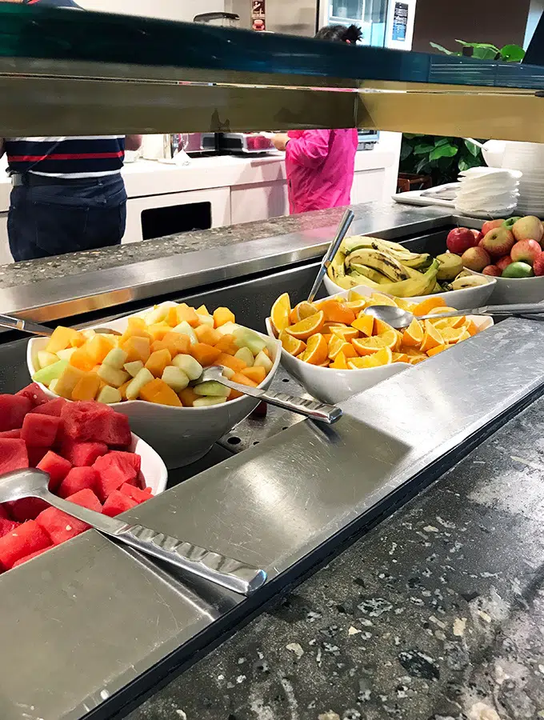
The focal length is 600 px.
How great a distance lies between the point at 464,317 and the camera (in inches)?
41.6

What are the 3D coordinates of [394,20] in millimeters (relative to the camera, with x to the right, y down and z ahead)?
(862, -2398, 4246)

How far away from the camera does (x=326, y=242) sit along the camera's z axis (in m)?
1.35

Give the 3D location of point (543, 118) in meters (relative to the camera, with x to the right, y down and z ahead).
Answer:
(0.41, -0.37, 0.91)

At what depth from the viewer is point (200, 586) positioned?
44cm

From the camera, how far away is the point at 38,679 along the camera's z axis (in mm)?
361

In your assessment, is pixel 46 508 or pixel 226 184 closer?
pixel 46 508

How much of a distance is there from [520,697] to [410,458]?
229mm

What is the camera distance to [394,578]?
48cm

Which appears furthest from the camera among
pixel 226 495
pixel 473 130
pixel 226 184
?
pixel 226 184

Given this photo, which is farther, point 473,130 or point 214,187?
point 214,187

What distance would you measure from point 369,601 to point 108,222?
7.22 feet

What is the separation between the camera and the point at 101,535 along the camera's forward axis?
1.59ft

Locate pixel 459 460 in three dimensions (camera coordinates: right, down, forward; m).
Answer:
(0.20, 0.10, 0.63)

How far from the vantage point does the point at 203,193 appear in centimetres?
343

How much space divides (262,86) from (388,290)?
1.80ft

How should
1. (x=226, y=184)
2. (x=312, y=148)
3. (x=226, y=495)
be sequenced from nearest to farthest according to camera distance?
(x=226, y=495) → (x=312, y=148) → (x=226, y=184)

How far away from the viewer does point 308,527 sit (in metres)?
0.49

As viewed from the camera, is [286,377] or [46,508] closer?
[46,508]

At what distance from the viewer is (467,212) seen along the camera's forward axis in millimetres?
1717

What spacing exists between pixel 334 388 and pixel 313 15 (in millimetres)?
3912

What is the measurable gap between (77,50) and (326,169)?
9.35ft

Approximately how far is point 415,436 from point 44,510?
0.38 m
